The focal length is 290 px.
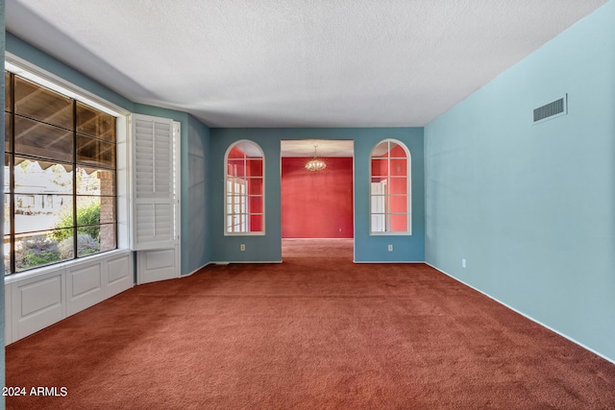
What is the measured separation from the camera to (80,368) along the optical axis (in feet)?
6.86

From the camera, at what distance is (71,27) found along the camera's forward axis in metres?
2.40

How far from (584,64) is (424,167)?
3266 mm

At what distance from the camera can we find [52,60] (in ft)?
9.35

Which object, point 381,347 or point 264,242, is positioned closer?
point 381,347

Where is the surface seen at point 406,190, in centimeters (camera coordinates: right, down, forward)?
(195, -28, 579)

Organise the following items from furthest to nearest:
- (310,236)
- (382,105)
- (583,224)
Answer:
(310,236), (382,105), (583,224)

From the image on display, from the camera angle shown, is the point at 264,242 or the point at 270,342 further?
the point at 264,242

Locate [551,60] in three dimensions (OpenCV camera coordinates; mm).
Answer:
(2157, -1285, 2611)

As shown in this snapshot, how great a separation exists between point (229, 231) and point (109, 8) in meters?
4.08

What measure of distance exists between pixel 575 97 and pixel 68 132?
4.83 metres

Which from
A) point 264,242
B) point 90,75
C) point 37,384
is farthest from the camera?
point 264,242

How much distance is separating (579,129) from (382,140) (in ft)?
11.2

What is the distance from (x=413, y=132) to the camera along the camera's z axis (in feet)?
18.3

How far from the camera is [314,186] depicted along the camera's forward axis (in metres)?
9.74

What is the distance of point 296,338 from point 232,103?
128 inches

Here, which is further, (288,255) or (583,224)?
(288,255)

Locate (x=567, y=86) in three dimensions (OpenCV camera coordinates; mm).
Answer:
(2160, -982, 2451)

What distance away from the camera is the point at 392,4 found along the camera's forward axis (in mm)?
2141

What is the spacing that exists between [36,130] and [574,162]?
479cm

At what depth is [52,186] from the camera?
3.00 meters

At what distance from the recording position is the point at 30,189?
9.11 ft

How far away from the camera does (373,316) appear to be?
3.02 meters
